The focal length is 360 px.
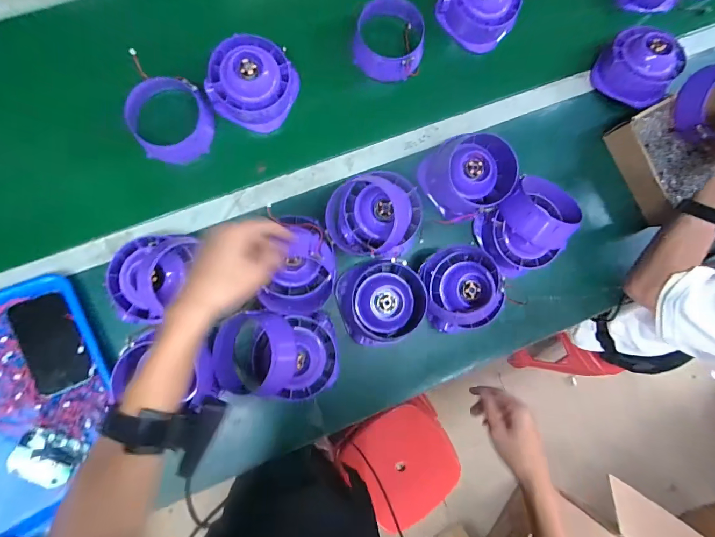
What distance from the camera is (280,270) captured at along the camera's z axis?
0.551 m

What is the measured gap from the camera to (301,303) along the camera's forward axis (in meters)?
0.581

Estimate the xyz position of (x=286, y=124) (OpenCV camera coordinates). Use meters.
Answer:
(-0.180, -0.368, 0.927)

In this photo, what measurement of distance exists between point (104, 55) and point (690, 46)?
1226mm

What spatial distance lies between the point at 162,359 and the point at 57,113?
72.1 centimetres

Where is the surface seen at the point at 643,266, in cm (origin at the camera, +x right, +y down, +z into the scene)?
(47.4, -0.4, 60.2)

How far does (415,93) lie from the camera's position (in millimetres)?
947

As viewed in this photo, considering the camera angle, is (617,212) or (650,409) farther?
(650,409)

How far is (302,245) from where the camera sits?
1.833ft

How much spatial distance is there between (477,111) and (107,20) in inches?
28.71

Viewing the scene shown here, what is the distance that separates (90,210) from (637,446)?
6.509ft

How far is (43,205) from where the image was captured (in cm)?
77.9

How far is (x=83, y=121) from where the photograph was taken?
777 millimetres

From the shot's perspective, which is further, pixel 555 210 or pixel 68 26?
pixel 68 26

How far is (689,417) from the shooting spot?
139.3 cm

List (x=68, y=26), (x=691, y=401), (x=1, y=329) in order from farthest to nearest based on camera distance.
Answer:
(x=691, y=401) → (x=68, y=26) → (x=1, y=329)

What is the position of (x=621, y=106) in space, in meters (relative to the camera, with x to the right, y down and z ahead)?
(0.501, -0.307, 0.690)

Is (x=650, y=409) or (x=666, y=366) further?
(x=650, y=409)

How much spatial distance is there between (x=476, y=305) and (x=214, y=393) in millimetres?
422

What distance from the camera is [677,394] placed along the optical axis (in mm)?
1402

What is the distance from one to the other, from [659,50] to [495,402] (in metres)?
0.672

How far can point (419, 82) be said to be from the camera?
0.936 metres

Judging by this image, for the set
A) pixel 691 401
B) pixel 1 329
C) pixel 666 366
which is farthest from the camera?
pixel 691 401
